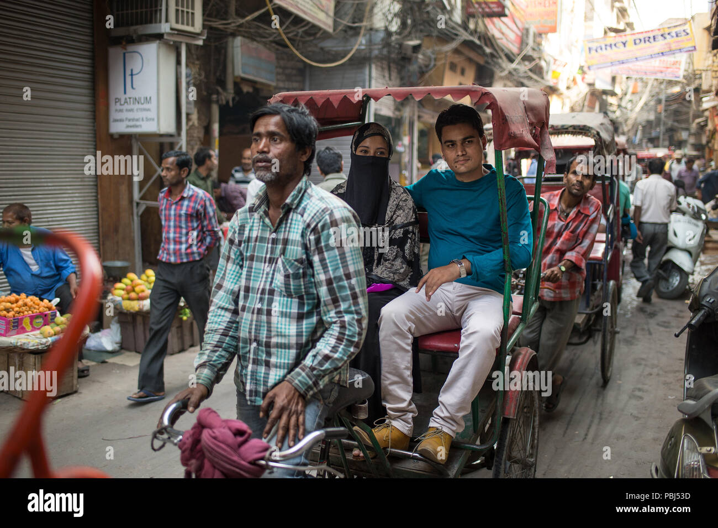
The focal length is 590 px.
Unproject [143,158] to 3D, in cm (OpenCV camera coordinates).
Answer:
(-289, -141, 794)

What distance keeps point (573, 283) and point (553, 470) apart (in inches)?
61.0

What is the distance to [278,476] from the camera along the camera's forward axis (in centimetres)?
194

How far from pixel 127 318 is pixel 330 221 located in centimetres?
504

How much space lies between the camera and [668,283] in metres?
9.66

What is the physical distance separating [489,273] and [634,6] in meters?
18.9

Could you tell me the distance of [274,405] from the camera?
196cm

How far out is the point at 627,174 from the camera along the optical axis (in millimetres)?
8172

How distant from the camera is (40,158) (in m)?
6.59

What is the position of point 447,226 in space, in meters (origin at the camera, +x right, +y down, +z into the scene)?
(0.51, -0.21, 3.40)

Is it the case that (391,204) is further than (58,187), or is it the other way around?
(58,187)

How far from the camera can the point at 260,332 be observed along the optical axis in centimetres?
212

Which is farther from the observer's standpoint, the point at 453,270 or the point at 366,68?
the point at 366,68

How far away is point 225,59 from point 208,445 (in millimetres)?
8509

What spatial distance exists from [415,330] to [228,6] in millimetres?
7476

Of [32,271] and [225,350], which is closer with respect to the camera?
[225,350]

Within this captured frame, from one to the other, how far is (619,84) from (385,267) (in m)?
41.3

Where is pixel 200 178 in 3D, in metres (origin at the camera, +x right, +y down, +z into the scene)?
(-1.99, -1.07, 7.44)

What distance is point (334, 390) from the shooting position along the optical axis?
7.37ft

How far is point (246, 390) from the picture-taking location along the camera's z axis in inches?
85.3

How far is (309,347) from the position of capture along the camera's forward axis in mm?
2131

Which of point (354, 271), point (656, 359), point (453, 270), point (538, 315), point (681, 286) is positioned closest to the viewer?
point (354, 271)

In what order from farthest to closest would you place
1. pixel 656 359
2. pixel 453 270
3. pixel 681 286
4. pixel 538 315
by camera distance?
pixel 681 286, pixel 656 359, pixel 538 315, pixel 453 270
